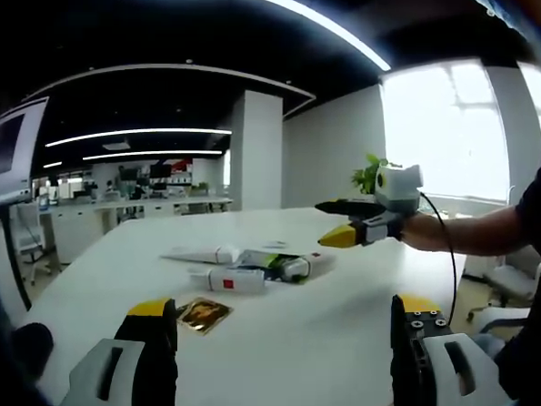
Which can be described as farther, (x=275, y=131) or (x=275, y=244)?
(x=275, y=131)

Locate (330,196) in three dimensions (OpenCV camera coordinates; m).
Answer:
(0.995, -0.118, 3.089)

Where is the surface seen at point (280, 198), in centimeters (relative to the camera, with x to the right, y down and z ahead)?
(16.7, -6.8, 322.6)

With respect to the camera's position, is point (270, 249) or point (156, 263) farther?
point (270, 249)

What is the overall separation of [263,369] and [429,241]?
0.980 feet

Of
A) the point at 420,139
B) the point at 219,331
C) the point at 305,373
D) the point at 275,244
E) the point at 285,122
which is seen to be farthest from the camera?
the point at 285,122

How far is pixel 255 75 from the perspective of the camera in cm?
247.6

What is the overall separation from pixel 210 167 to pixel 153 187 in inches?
68.64

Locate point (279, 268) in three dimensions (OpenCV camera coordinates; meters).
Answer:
(0.016, 0.123, 0.344)

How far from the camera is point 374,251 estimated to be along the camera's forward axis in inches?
16.86

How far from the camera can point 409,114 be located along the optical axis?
1.76m

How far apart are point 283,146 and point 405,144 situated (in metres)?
2.87

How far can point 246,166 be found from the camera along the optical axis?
291.4 centimetres

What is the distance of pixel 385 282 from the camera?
0.27 meters

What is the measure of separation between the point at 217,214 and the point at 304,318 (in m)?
0.96

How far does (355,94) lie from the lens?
2.46m

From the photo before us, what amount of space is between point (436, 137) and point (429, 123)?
20.4 cm

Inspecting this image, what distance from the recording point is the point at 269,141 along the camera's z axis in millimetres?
3060

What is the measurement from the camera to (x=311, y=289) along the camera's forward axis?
0.897ft

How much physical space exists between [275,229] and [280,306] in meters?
0.47

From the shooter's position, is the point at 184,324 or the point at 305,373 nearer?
the point at 305,373

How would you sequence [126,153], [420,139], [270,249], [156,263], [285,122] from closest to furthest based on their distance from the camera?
[156,263] → [270,249] → [420,139] → [285,122] → [126,153]

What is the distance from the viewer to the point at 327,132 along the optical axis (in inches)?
121.51
